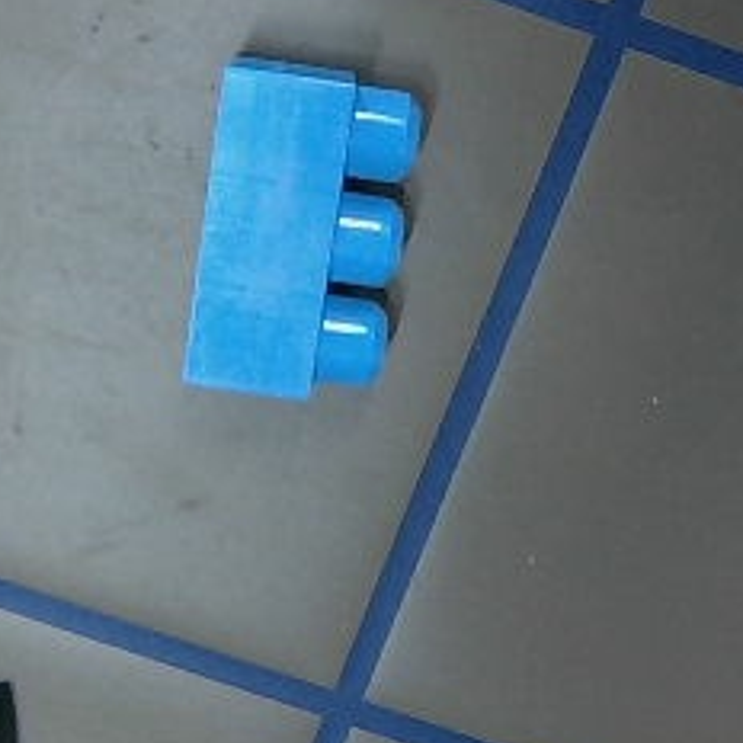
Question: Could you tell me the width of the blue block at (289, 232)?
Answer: 0.057m.

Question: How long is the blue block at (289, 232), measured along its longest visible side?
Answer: 0.096m.

